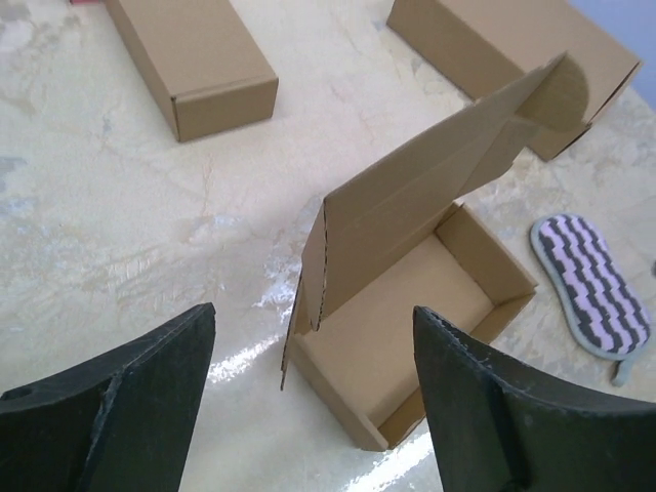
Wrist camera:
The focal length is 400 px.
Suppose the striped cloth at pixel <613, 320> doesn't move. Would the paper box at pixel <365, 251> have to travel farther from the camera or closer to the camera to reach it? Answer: Farther.
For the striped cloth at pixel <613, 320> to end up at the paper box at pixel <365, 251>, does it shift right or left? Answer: Left.
